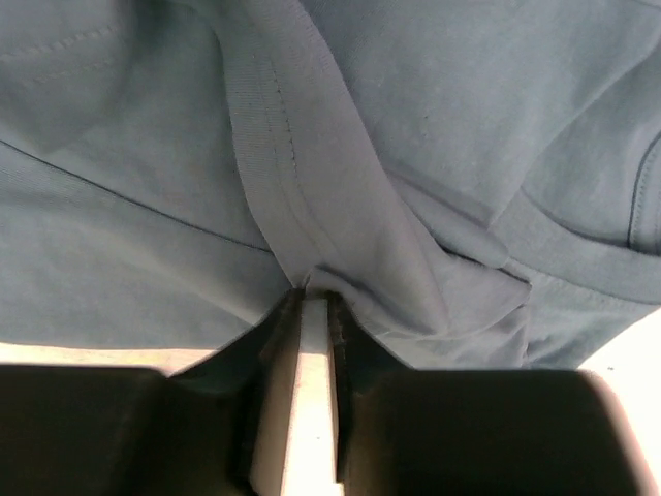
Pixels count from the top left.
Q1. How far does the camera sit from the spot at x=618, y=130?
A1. I'd say 5.5 inches.

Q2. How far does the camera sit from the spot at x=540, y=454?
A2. I'd say 1.2 inches.

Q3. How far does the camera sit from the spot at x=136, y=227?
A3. I'd say 5.6 inches.

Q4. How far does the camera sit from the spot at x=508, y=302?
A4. I'd say 6.6 inches.

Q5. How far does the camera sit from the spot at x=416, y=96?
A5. I'd say 5.1 inches.

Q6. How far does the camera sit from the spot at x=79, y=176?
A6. I'd say 5.2 inches.

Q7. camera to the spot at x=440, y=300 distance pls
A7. Estimated at 5.9 inches.

